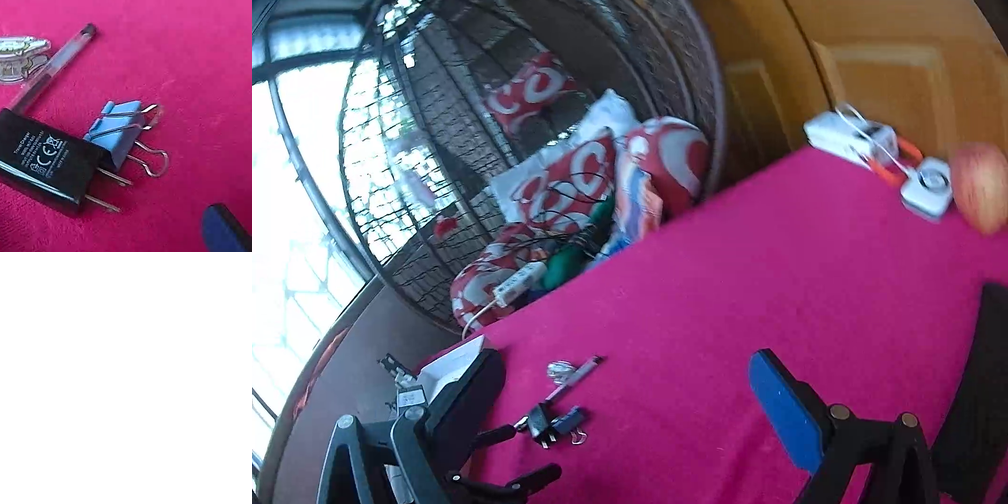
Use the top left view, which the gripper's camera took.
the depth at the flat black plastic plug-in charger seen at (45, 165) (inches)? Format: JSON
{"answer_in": 4.3}
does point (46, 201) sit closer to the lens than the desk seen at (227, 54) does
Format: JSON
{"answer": true}
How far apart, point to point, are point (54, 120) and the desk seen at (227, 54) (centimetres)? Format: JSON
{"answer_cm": 13.4}
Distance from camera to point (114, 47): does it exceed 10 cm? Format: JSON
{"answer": true}
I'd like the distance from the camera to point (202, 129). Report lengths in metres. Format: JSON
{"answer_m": 0.156}
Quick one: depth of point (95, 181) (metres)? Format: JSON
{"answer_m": 0.127}
